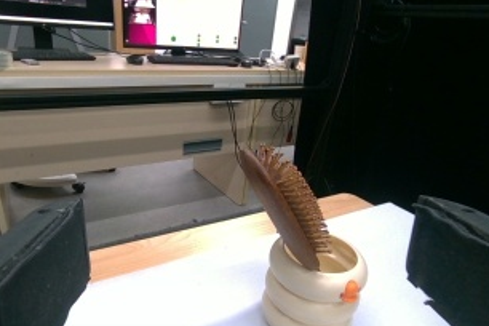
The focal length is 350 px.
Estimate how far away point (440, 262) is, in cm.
8.3
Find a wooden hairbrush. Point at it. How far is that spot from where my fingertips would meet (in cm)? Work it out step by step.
Where the fingertips would meet: pixel (239, 213), depth: about 11.4 cm
Wooden hairbrush: pixel (280, 186), depth: about 28.9 cm
Ahead = object depth - fingertip depth = 28.9 - 11.4 = 17.5 cm
Right of the fingertips: about 4.9 cm
Down from the fingertips: about -1.1 cm
Straight-line distance = sqrt(ahead^2 + right^2 + down^2) = sqrt(17.5^2 + 4.9^2 + (-1.1)^2) = 18.2 cm
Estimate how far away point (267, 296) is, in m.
0.397
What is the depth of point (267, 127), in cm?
180.6
